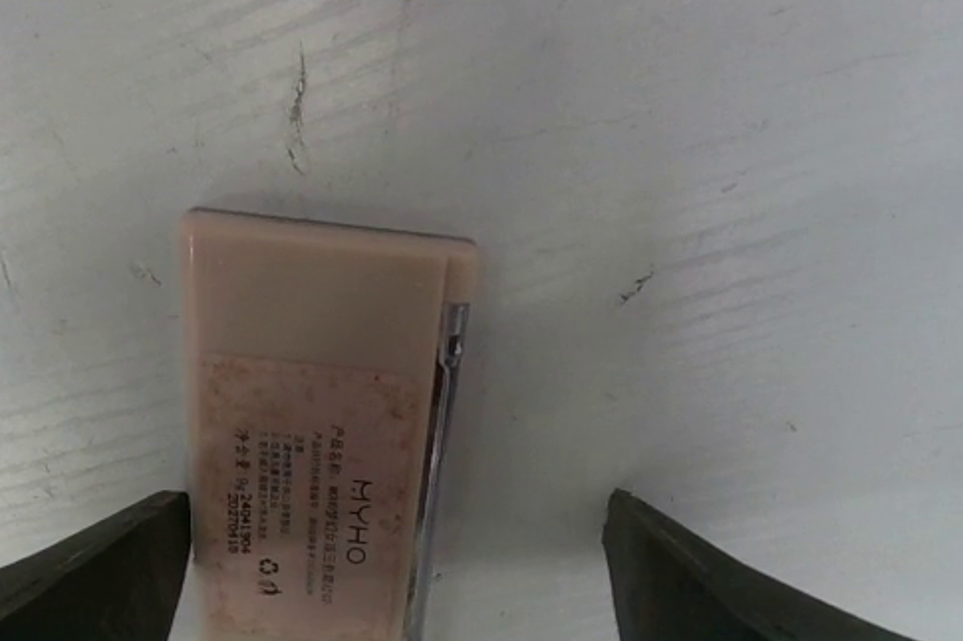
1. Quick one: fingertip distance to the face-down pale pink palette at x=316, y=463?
I estimate 2.3 cm.
